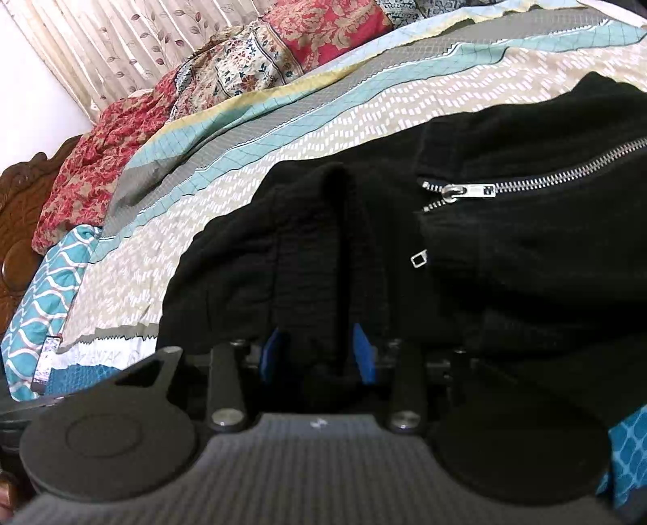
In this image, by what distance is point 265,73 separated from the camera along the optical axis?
23.63 inches

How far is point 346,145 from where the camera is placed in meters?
0.357

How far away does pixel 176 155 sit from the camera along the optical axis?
724 millimetres

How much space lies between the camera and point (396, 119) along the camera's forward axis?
0.329 metres

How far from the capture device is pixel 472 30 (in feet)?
1.311

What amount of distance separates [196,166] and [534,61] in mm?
705

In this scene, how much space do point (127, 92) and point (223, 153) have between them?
45.35 inches

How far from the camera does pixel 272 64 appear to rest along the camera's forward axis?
58.7cm

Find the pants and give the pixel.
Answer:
(505, 250)

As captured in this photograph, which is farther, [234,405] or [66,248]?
[66,248]

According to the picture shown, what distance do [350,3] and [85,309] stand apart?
0.960 metres

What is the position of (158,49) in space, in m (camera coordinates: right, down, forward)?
(-0.725, -0.984, 1.017)

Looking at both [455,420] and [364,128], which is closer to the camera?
[455,420]

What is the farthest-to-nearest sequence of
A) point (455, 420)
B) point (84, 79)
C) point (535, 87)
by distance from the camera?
point (84, 79) > point (535, 87) > point (455, 420)

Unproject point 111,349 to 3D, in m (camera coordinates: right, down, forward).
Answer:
(-0.321, 0.141, 0.385)

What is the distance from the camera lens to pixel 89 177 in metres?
0.864

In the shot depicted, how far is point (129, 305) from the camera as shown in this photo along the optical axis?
1.392 ft

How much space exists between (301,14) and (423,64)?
0.366 meters

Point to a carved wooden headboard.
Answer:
(15, 225)
